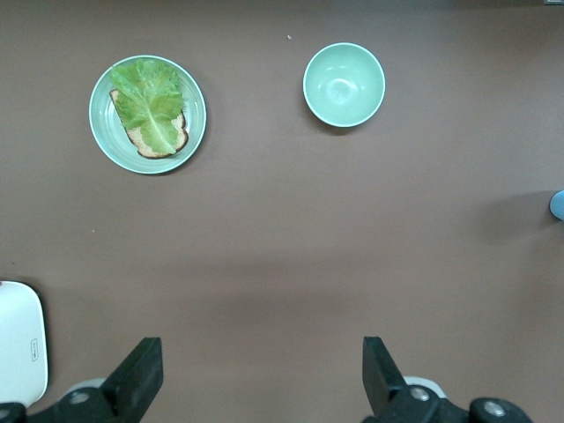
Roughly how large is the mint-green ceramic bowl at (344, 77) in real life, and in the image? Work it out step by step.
Physical span ≈ 13.4 cm
Opposite edges: (344, 42), (344, 126)
Span in pixels = 126 − 42 = 84 px
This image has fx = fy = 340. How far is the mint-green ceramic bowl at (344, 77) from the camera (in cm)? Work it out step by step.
Distance = focal length × physical span ÷ span in pixels = 340 × 13.4 ÷ 84 = 54.2 cm
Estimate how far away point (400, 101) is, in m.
0.610
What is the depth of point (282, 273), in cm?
63.4
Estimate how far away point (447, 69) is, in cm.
60.6
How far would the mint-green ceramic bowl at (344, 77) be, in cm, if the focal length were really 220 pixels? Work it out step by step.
Distance = focal length × physical span ÷ span in pixels = 220 × 13.4 ÷ 84 = 35.1 cm
